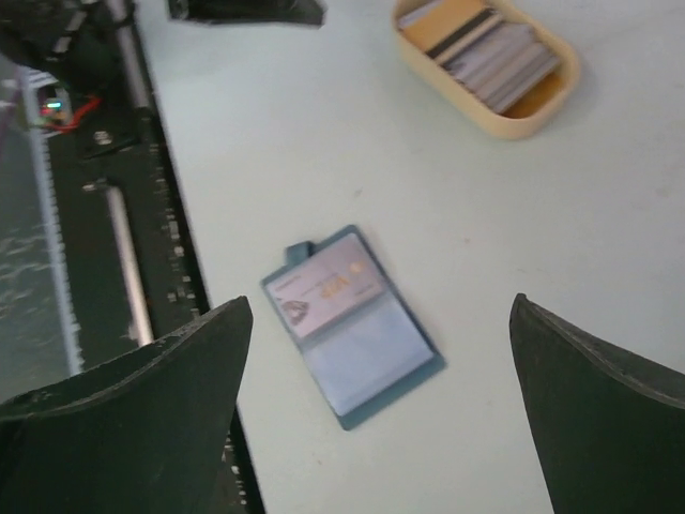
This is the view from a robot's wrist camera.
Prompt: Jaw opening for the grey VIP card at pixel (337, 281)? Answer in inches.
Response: 2.3 in

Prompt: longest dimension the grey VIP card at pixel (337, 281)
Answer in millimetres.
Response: 95 mm

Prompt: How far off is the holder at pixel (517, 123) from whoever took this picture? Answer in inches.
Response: 16.4 in

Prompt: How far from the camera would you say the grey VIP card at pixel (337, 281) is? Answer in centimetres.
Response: 41.6 cm

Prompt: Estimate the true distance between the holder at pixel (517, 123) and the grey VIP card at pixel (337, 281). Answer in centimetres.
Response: 21.6 cm

